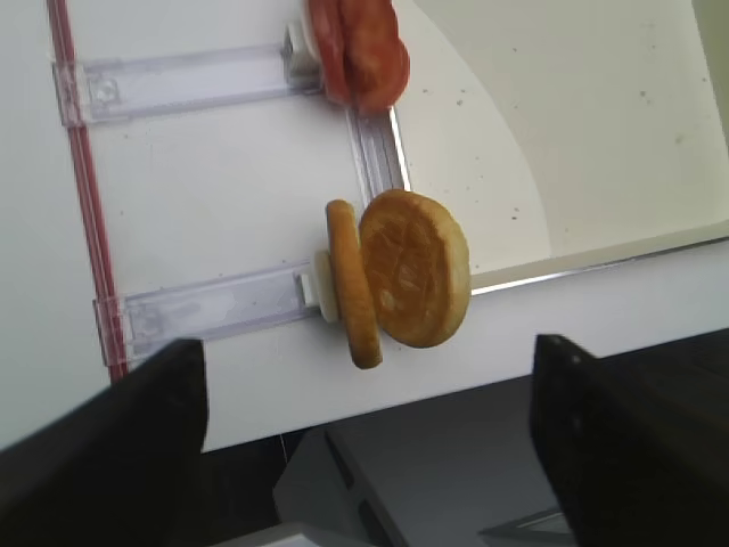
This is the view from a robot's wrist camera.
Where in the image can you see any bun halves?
column 399, row 275
